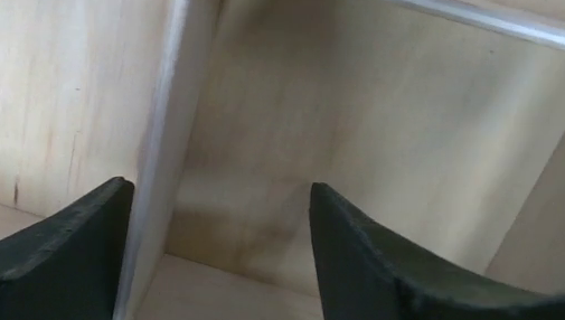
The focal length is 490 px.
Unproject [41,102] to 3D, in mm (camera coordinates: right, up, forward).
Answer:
(-79, 19, 152)

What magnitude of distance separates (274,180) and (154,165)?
0.201ft

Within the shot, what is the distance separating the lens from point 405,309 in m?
0.07

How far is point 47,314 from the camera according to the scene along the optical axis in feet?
0.27

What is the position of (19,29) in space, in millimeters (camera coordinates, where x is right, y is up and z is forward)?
(-82, 41, 142)

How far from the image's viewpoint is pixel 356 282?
92mm

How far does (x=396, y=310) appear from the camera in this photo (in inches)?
2.68

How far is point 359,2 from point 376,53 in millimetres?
16

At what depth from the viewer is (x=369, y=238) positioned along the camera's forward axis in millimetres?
97

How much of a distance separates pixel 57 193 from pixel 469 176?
0.14 meters

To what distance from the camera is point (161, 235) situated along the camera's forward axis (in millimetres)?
154

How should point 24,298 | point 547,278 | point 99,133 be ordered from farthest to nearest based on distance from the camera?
1. point 99,133
2. point 547,278
3. point 24,298

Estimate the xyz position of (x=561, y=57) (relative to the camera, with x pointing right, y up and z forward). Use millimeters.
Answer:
(78, 29, 142)

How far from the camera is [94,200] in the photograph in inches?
4.60

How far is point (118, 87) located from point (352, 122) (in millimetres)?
75

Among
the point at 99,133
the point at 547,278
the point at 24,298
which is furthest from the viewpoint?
the point at 99,133

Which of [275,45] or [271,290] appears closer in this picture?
[275,45]

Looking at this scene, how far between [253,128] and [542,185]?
0.296 feet

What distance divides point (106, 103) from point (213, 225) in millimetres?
56

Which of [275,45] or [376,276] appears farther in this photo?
[275,45]

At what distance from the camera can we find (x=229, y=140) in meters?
0.16

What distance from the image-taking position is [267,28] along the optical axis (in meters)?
0.14

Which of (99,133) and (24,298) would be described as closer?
(24,298)
